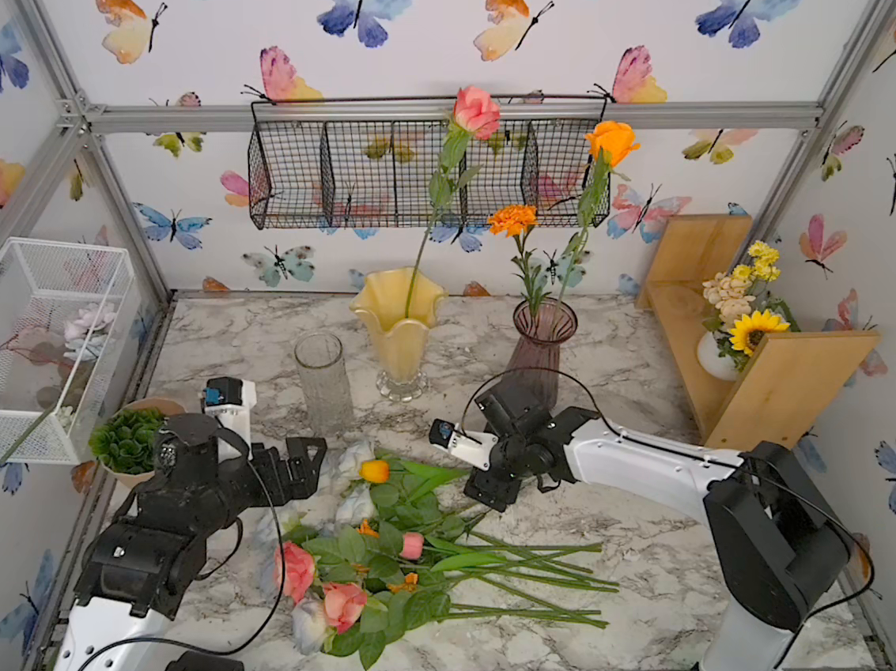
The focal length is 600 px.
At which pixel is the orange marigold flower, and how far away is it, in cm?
(513, 220), 84.3 cm
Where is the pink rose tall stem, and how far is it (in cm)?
(478, 114), 81.2 cm
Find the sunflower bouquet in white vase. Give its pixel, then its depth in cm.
(739, 320), 83.7 cm
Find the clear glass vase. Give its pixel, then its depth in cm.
(319, 355), 95.1 cm
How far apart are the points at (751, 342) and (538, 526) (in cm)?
40.8
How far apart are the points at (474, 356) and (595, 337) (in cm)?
24.4
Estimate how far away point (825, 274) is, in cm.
98.6
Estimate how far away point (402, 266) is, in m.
0.966
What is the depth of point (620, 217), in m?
1.123
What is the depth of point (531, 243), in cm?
87.4
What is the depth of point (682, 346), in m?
1.050
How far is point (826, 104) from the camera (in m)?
0.937
